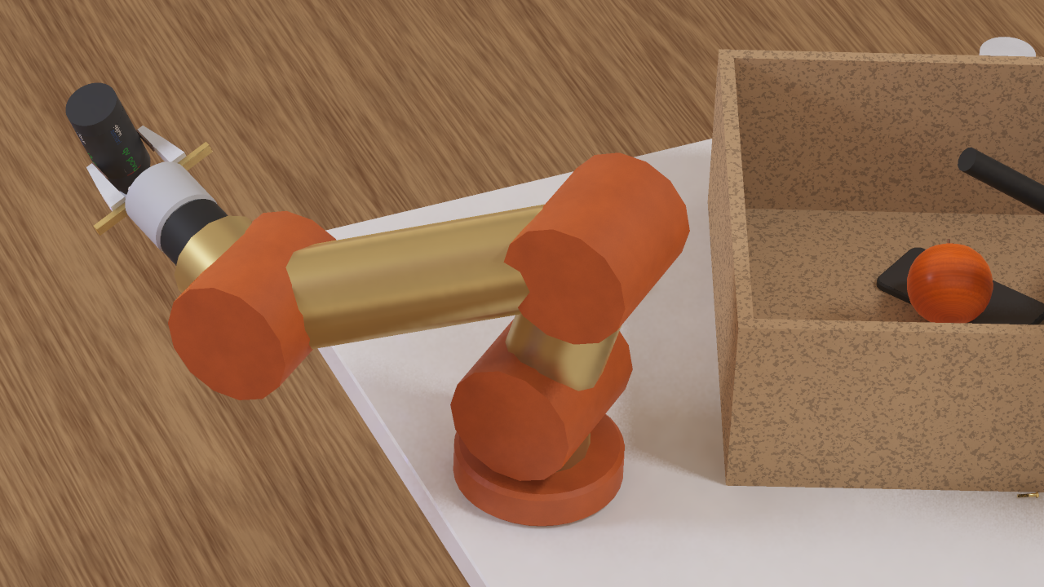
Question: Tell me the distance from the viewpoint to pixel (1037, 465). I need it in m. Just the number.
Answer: 3.82

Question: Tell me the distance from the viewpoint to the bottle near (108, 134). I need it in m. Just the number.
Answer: 3.82

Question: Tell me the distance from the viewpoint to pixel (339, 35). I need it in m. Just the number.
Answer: 5.48

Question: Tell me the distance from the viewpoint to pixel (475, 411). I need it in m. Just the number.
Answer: 3.75

